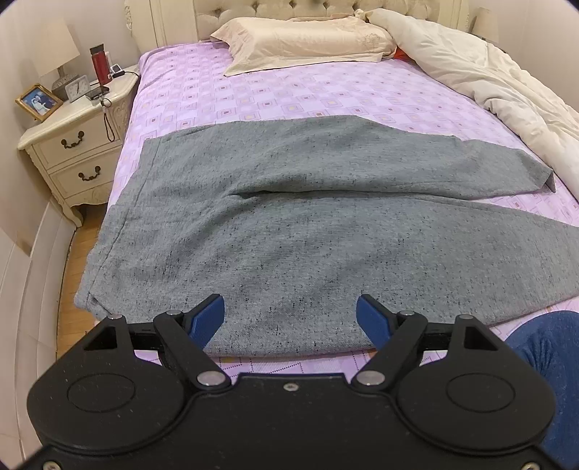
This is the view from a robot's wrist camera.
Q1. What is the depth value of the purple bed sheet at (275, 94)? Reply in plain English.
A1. Relative to the camera, the purple bed sheet at (275, 94) sits at a depth of 516 mm.

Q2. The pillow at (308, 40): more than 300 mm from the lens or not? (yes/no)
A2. Yes.

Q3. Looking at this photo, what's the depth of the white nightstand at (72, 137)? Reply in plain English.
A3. In this image, the depth of the white nightstand at (72, 137) is roughly 692 mm.

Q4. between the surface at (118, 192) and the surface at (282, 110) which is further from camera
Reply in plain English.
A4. As for the surface at (118, 192) and the surface at (282, 110), the farther away is the surface at (282, 110).

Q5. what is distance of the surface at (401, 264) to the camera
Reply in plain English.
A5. Measured from the camera, the surface at (401, 264) is 258 mm away.

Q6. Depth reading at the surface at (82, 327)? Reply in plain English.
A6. The surface at (82, 327) sits 740 mm from the camera.

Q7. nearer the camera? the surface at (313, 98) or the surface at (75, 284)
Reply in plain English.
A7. Depth-wise, of the surface at (313, 98) and the surface at (75, 284), the nearer is the surface at (313, 98).

